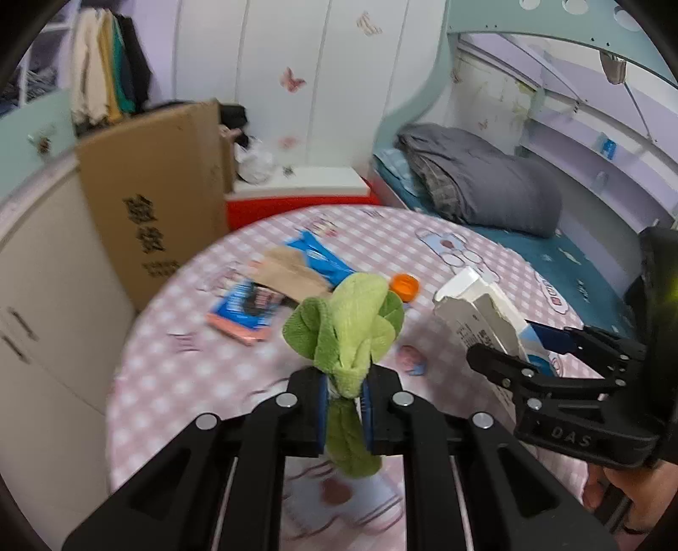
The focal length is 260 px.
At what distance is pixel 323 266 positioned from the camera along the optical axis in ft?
0.824

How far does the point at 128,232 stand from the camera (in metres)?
0.632

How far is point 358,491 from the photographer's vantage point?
127 millimetres

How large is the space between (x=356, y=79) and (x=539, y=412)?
1.460 metres

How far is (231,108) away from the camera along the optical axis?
0.899m

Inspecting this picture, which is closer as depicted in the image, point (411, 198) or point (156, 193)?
point (156, 193)

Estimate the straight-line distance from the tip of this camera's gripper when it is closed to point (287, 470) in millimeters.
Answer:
91

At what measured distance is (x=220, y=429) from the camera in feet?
0.203

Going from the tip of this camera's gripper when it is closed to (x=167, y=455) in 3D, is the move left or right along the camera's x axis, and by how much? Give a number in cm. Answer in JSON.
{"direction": "left", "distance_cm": 4.6}

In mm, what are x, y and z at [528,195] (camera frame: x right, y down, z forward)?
(854, -401, 913)

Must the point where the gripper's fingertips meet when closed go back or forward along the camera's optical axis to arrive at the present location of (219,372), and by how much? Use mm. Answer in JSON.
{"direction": "forward", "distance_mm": 45}

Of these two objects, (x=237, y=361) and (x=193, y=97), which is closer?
(x=237, y=361)

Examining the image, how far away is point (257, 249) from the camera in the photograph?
0.285 m

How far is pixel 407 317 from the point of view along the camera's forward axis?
9.43 inches

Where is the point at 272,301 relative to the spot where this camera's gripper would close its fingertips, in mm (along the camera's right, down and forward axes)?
(-58, -20, 85)

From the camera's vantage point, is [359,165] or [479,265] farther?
[359,165]

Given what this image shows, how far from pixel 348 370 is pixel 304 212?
29.6 cm

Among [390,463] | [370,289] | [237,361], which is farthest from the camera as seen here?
[237,361]

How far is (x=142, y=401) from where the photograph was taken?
142 mm

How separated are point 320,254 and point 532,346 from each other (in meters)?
0.221

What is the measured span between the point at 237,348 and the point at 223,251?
0.433ft

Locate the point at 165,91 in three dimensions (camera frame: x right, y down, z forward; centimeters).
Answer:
(-84.3, -92.3, 77.5)

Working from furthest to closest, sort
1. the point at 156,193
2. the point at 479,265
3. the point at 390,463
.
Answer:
the point at 156,193 → the point at 479,265 → the point at 390,463

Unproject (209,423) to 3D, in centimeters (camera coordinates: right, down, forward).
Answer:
(-3.9, 4.1, 6.1)

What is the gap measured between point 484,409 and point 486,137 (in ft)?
5.985

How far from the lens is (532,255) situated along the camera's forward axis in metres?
0.925

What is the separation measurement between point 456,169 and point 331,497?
3.581 ft
